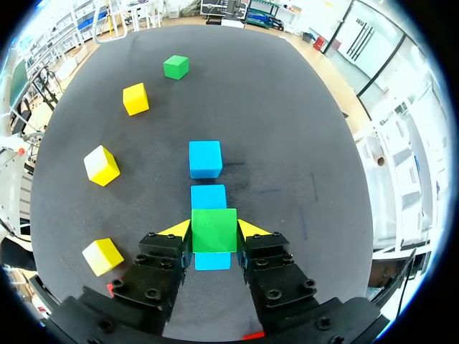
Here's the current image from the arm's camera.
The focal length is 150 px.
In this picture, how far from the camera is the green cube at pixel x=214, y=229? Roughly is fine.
Around 3 in.
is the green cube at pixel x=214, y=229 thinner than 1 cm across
No.
